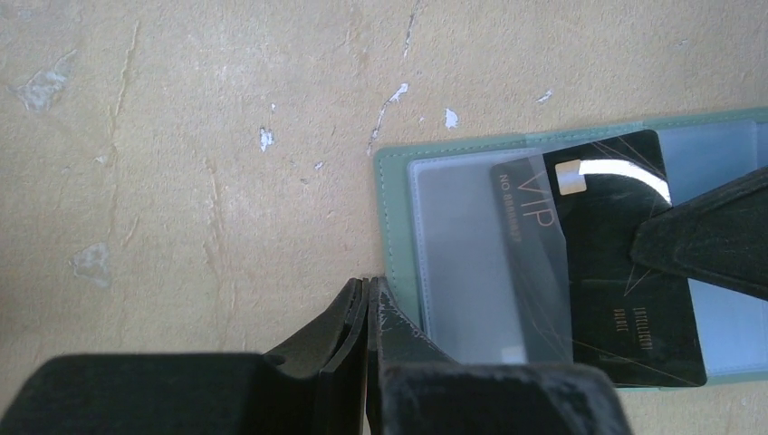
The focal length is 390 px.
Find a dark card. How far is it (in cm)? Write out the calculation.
Pixel: (633, 321)
Edges: (596, 142), (643, 385)
Size in the image = √((643 - 596)² + (385 - 142)²) = 248 px
Real size ≈ 8.5 cm
Distance = focal length · real size / size in the image = 390 · 8.5 / 248 = 13.4 cm
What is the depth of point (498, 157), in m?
0.148
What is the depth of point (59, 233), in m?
0.152
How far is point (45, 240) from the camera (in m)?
0.152
